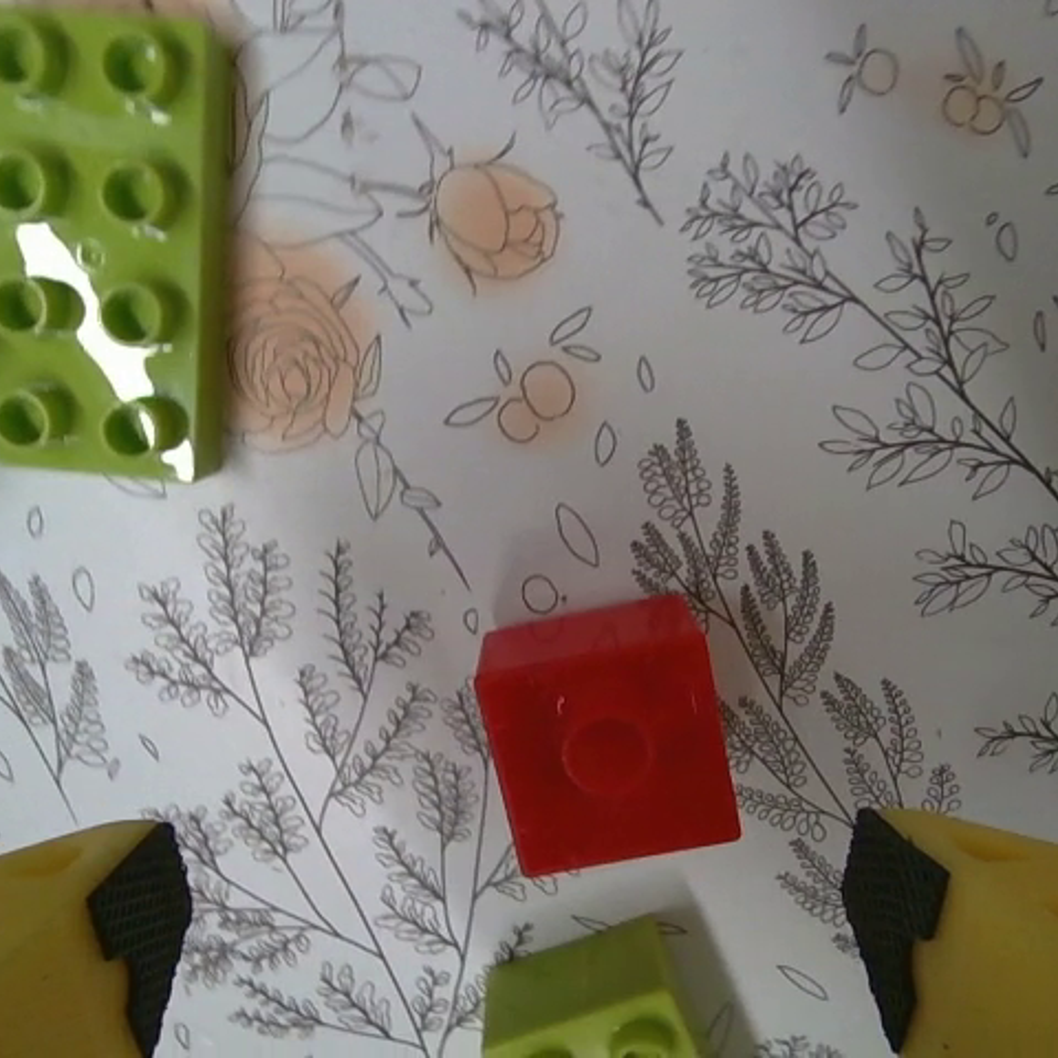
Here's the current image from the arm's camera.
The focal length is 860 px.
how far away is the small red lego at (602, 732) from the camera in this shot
118 mm
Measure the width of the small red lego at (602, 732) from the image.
32 mm
